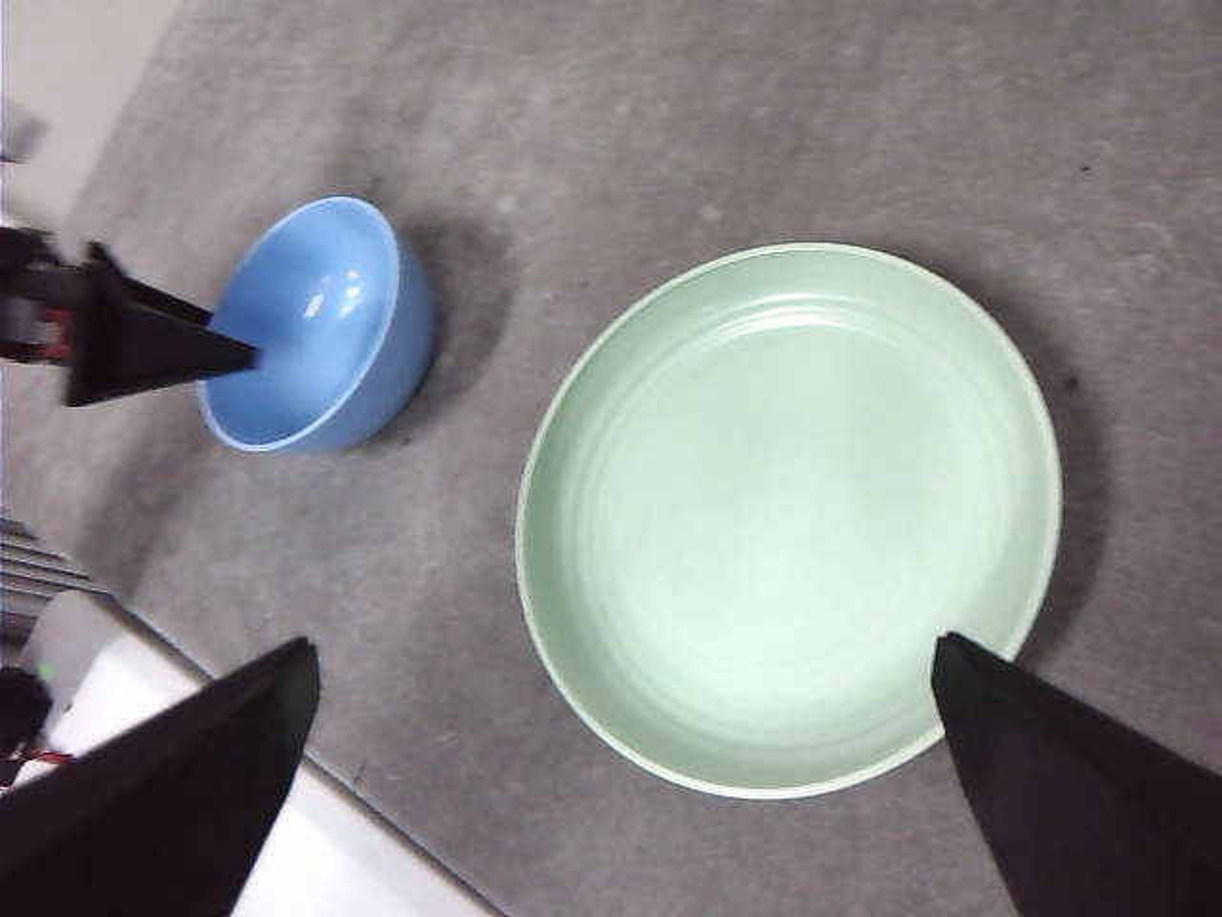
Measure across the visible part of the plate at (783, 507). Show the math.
Physical span ≈ 19.5 cm
Opposite edges: (592, 731), (978, 307)
Span in the image = √((978 - 592)² + (731 - 307)²) = 573 px
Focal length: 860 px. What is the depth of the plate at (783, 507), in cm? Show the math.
Depth = focal length × physical span / span in the image = 860 × 19.5 / 573 = 29.3 cm
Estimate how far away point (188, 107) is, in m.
0.685
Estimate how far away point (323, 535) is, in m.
0.450
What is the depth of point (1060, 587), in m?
0.274
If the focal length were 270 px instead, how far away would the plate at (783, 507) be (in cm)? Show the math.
Depth = focal length × physical span / span in the image = 270 × 19.5 / 573 = 9.2 cm
